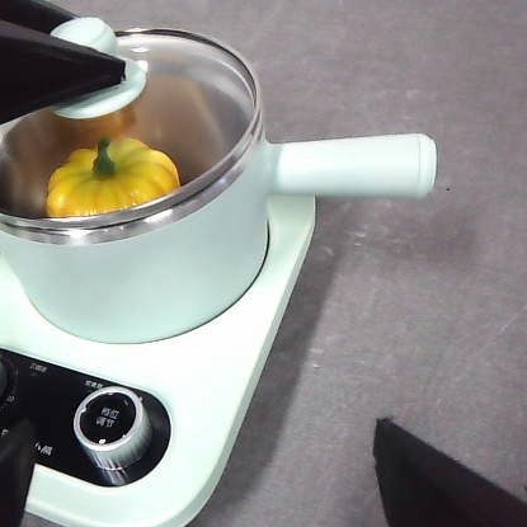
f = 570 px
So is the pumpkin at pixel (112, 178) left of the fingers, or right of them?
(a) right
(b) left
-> (b)
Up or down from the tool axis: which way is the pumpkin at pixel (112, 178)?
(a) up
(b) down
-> (a)
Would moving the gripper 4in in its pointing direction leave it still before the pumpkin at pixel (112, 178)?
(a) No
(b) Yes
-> (b)
